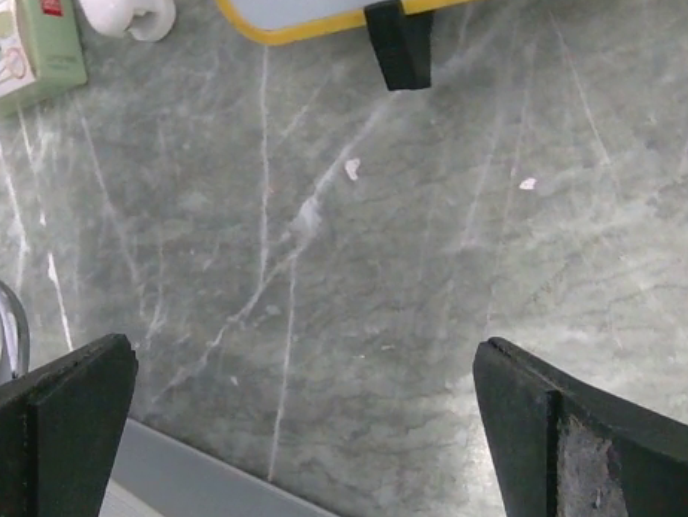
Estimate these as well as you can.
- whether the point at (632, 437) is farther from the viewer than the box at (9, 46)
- No.
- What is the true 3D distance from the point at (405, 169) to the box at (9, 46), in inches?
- About 9.5 in.
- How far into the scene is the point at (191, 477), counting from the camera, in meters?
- About 0.333 m.
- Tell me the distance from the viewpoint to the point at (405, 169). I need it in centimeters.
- About 24.6 cm.
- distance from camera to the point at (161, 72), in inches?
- About 12.4 in.
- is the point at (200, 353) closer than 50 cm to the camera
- Yes.
